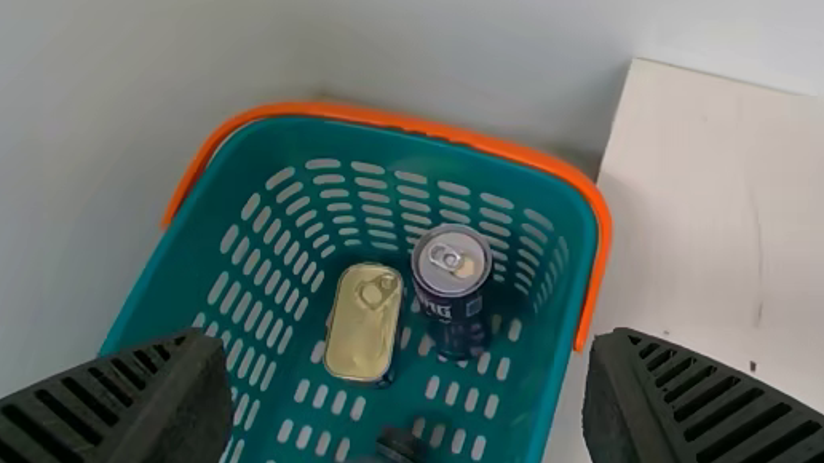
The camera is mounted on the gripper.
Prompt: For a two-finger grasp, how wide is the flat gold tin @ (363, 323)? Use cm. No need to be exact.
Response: Just about 6 cm.

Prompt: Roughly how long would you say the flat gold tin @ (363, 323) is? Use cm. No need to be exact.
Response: Approximately 10 cm.

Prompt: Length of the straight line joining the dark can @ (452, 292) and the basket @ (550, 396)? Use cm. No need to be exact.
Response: Somewhere around 11 cm.

